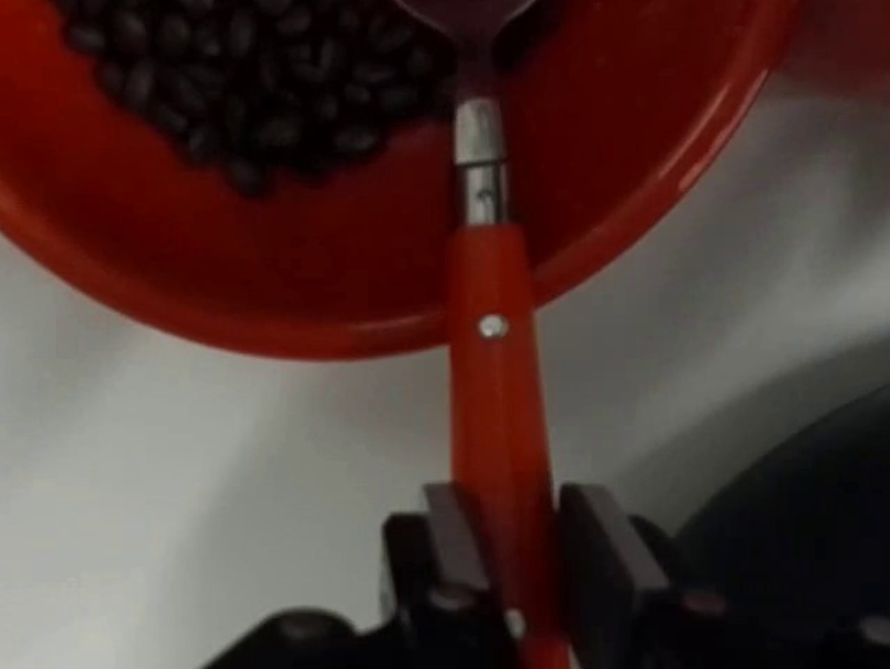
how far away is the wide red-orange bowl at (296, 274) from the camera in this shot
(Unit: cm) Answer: It's about 20.7 centimetres away.
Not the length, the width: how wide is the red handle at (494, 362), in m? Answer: 0.016 metres
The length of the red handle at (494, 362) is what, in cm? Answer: close to 6.6 centimetres
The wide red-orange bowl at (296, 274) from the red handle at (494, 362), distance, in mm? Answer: Straight line: 53 millimetres.
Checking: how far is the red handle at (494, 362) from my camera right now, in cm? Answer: Roughly 17.2 centimetres.
